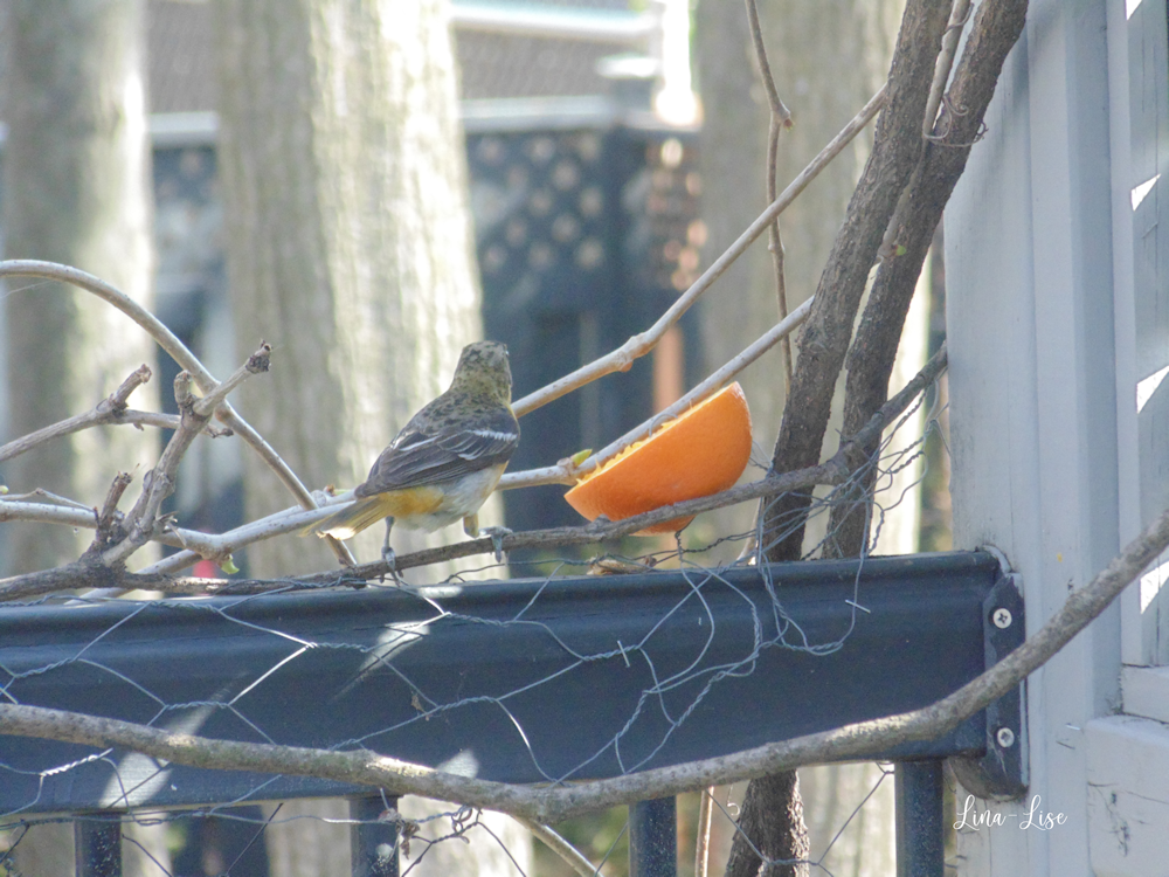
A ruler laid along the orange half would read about 70 mm.
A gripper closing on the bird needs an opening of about 69 mm.
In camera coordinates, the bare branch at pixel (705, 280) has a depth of 608 mm.
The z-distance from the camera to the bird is 762 mm.
